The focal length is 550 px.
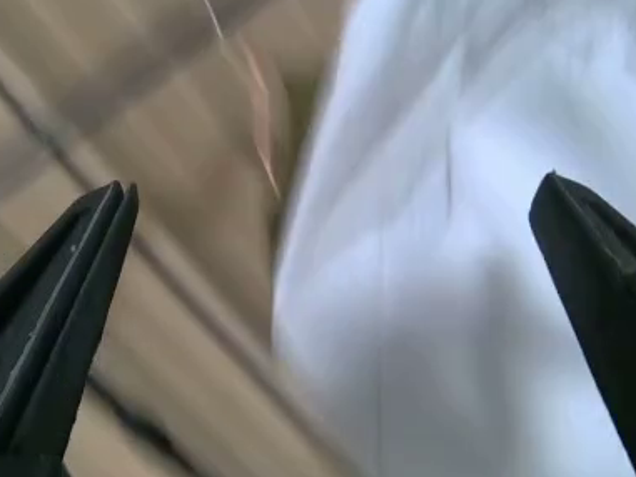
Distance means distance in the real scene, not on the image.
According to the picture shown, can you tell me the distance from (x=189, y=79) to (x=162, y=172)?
0.14 m

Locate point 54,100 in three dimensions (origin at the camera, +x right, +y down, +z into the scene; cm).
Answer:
(-33.4, -17.5, 66.6)

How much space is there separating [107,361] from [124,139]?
1.155ft

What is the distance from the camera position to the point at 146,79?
2.361ft

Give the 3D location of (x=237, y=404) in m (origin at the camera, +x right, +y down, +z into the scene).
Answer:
(-0.140, 0.288, 0.950)

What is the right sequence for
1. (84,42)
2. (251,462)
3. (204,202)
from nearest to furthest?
1. (84,42)
2. (204,202)
3. (251,462)

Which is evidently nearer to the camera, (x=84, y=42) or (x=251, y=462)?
(x=84, y=42)

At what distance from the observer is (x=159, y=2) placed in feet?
2.27

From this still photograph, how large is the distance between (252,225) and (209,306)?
0.14 metres

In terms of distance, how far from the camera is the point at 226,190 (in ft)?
2.72

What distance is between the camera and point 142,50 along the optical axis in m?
0.71

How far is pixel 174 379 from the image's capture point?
0.90 meters

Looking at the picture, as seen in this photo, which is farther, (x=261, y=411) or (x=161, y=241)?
(x=261, y=411)

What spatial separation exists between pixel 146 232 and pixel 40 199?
0.14m

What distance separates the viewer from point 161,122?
0.75 meters

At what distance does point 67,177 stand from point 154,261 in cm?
16.9

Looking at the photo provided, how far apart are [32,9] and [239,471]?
2.782 feet

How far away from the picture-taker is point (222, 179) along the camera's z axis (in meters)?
0.82

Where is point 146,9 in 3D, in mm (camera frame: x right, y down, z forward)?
(-224, -299, 686)

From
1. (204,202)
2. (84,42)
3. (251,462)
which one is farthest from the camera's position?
(251,462)

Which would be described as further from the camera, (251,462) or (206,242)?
(251,462)

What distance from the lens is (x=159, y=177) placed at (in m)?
0.78

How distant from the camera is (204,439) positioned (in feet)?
3.18
